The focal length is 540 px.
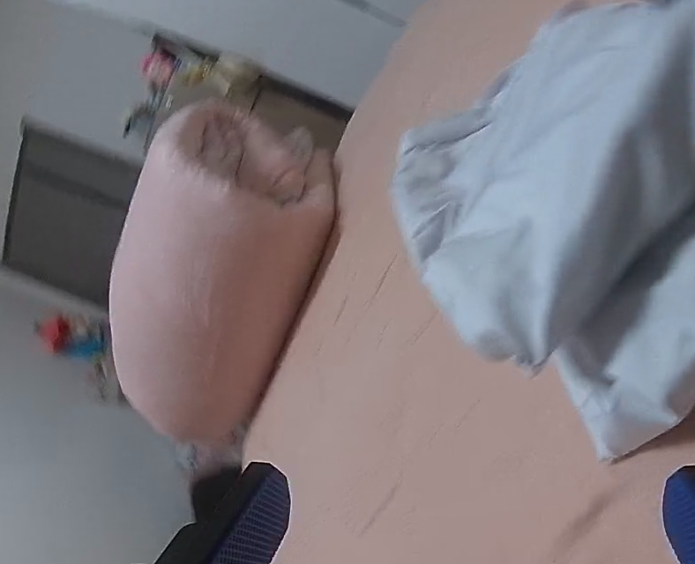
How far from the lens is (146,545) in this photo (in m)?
1.945

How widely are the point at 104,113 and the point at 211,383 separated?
200.7cm

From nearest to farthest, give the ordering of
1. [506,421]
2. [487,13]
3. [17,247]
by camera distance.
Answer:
[506,421], [487,13], [17,247]

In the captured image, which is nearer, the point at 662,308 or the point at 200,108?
the point at 662,308

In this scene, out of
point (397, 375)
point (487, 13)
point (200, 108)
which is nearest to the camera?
point (397, 375)

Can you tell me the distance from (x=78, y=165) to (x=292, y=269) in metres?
2.241

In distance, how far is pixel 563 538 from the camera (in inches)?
7.81

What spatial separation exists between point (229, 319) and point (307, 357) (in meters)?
0.188

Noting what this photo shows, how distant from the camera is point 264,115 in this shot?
84.05 inches

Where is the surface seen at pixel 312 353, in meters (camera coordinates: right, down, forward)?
(-0.053, 0.106, 0.807)

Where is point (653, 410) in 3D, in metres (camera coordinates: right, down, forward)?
(0.098, 0.041, 0.151)

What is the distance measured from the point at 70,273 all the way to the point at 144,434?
1.077m

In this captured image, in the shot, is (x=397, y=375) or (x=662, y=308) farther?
(x=397, y=375)

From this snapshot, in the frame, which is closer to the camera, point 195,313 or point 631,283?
point 631,283

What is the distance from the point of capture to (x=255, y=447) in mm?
1034

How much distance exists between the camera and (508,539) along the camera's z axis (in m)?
0.234

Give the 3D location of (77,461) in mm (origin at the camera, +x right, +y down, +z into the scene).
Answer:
(-1251, 747, 2130)

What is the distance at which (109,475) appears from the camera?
2162 millimetres

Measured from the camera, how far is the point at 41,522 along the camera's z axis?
178.6 cm

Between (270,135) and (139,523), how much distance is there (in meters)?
1.695

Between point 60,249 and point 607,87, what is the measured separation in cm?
319.1

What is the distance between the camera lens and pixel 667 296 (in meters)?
0.150

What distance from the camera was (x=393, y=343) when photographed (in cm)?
48.5
